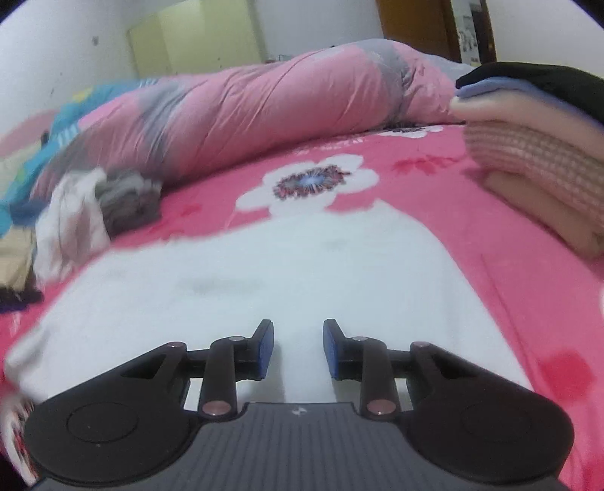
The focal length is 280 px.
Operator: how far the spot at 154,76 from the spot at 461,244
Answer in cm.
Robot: 239.3
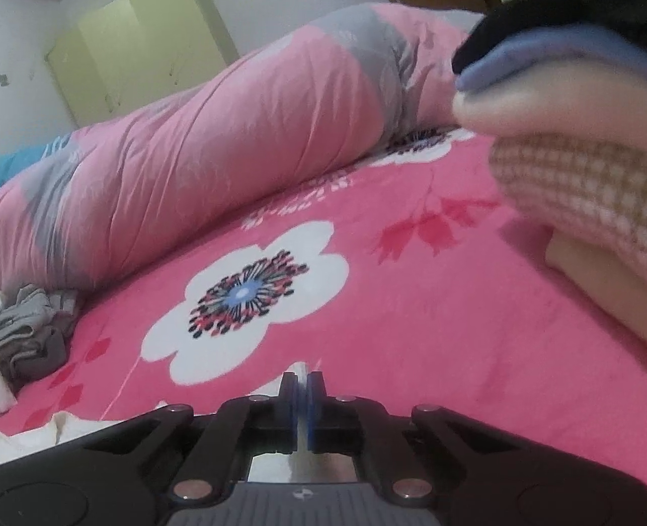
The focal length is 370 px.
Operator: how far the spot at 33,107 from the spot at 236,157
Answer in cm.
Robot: 196.5
